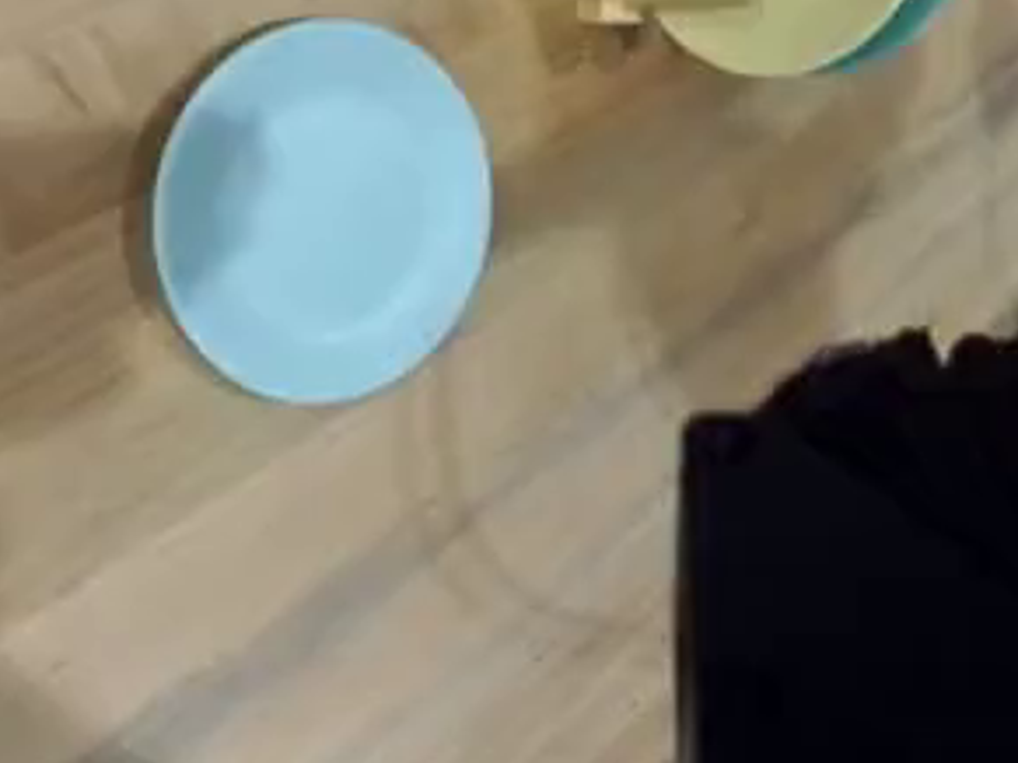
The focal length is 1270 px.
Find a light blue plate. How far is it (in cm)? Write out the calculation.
Location: (323, 173)
Edges: (323, 22), (323, 400)
Size in pixels = 400 - 22 = 378 px
True size ≈ 11.3 cm
Distance = focal length · true size / size in pixels = 1270 · 11.3 / 378 = 38.0 cm
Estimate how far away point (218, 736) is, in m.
0.387
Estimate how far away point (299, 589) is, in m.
0.400
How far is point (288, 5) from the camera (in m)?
0.370
